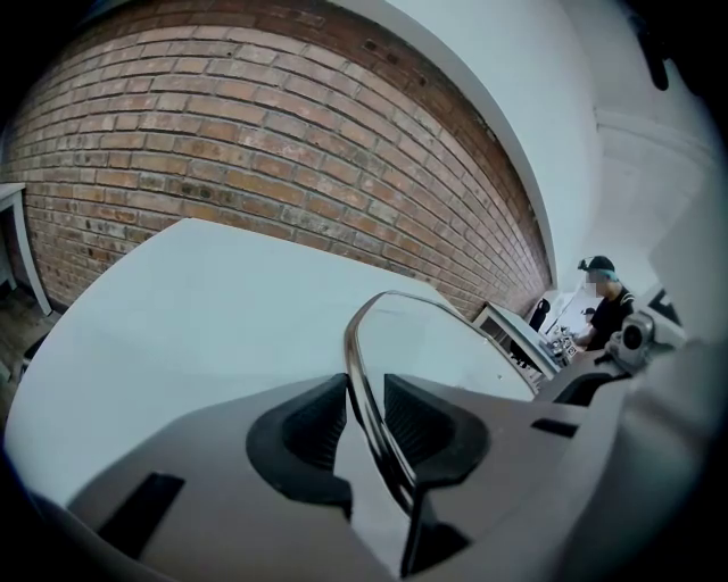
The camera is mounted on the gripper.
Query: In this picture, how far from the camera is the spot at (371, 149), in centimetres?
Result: 43.1 centimetres.
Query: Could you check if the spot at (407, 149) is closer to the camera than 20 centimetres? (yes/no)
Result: No.
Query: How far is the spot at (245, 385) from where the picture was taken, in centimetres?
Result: 11.9 centimetres.
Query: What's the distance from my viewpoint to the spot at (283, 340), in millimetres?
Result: 179 millimetres.
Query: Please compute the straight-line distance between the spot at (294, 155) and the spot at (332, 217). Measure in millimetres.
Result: 217 millimetres.
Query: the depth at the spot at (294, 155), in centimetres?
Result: 38.0 centimetres.
